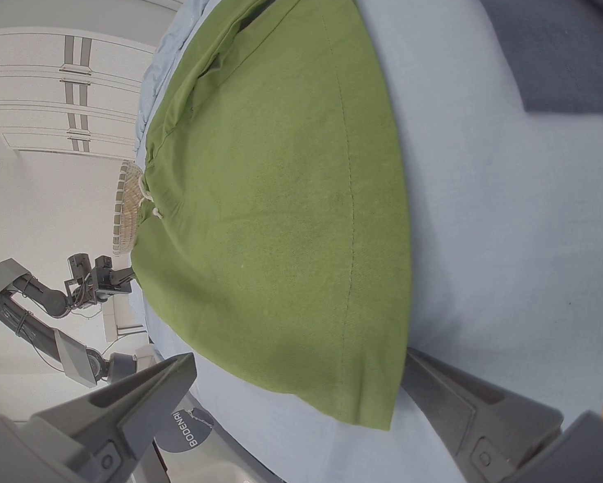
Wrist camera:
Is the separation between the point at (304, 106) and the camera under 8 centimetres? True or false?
False.

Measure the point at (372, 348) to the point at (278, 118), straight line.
131 millimetres.

